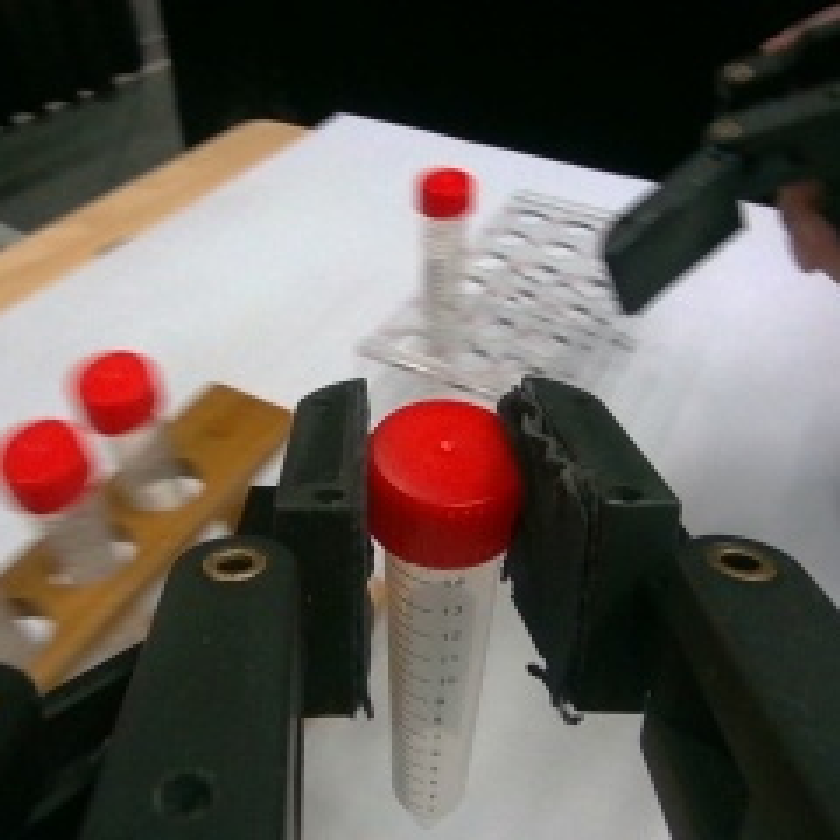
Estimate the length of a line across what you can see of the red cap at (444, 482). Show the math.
Physical size ~ 2.0 cm
Endpoints: (444, 400), (444, 568)
Apparent size = 568 - 400 = 168 px
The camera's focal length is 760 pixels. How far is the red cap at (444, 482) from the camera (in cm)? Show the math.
Depth = focal length * physical size / apparent size = 760 * 2.0 / 168 = 9.0 cm
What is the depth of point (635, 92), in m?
0.931
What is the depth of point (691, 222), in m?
0.186
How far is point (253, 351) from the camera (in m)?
0.415
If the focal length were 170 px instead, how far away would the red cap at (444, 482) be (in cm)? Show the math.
Depth = focal length * physical size / apparent size = 170 * 2.0 / 168 = 2.0 cm
